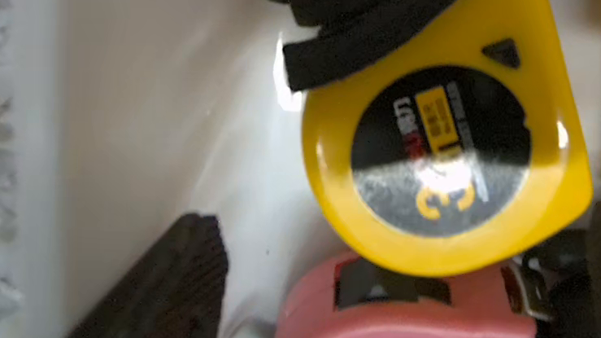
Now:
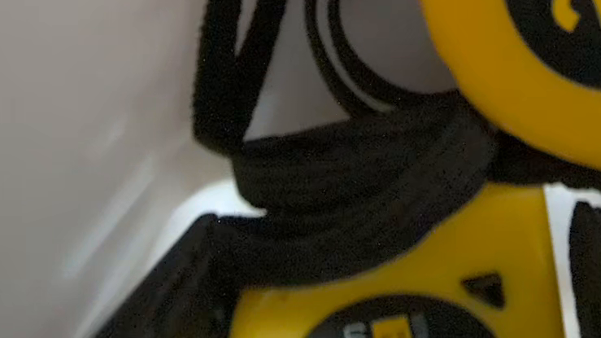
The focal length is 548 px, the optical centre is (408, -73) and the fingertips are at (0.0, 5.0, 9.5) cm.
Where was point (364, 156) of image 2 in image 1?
out of view
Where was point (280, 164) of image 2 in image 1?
out of view
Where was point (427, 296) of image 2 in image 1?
[456, 66]
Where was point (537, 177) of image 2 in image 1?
out of view
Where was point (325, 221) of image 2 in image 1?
[369, 13]
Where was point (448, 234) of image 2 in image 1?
[468, 8]
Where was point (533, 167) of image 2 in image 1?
out of view
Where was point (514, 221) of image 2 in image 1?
out of view
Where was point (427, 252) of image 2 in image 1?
[453, 25]
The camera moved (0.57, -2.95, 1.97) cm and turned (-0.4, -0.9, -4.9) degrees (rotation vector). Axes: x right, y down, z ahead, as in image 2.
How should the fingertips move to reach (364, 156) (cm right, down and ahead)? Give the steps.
Same point in image 1: out of view, so can't triangulate
Depth by eye ≈ 7.9 cm
Right of the camera ≈ -0.6 cm
Down from the camera ≈ 3.1 cm
Offset = (right, down, depth) - fingertips = (-0.6, 3.1, 7.9) - (0.0, 5.0, 9.5) = (-0.6, -1.9, -1.6) cm
If I closed now, would that point be between the fingertips? no
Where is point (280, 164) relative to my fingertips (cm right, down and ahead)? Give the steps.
Same point in image 1: out of view, so can't triangulate
Depth by eye ≈ 8.3 cm
Right of the camera ≈ -1.9 cm
Down from the camera ≈ 3.3 cm
Offset = (right, down, depth) - fingertips = (-1.9, 3.3, 8.3) - (0.0, 5.0, 9.5) = (-1.9, -1.7, -1.2) cm
If I closed now, would that point be between the fingertips? no
